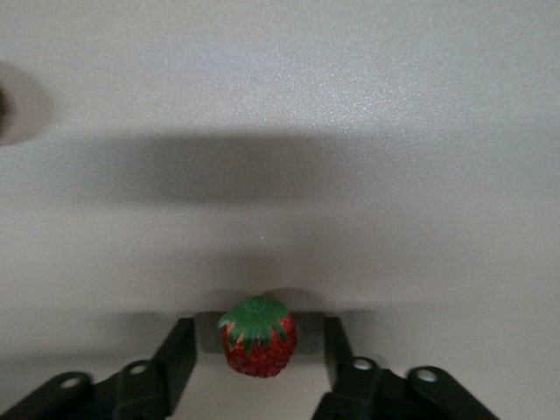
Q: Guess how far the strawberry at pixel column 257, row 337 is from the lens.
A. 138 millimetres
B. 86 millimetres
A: A.
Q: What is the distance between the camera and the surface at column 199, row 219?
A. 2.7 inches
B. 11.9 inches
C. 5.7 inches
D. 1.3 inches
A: C.
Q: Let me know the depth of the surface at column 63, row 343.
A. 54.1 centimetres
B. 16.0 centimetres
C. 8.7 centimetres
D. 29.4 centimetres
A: B.
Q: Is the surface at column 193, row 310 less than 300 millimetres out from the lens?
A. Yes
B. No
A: A.
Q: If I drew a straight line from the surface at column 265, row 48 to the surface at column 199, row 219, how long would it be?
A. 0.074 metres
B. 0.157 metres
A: A.
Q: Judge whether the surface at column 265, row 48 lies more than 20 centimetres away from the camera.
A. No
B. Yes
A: A.
